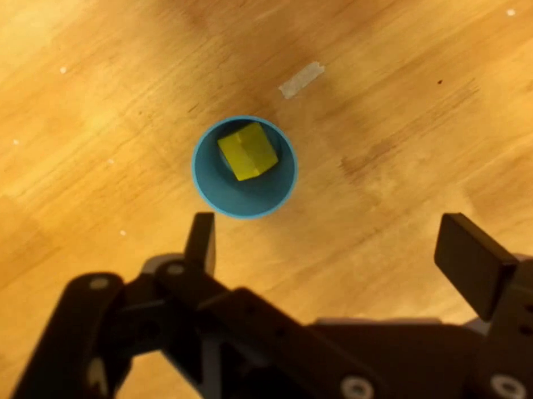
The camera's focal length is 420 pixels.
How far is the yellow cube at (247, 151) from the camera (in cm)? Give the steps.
True span ≈ 4.3 cm
Edge pixels: (237, 131), (260, 175)
Apparent span = √((260 − 237)² + (175 − 131)²) = 50 px
Distance from the camera = focal length × true span / apparent span = 420 × 4.3 / 50 = 36.1 cm
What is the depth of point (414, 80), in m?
0.38
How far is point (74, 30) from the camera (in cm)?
37.5
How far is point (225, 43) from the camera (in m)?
0.38
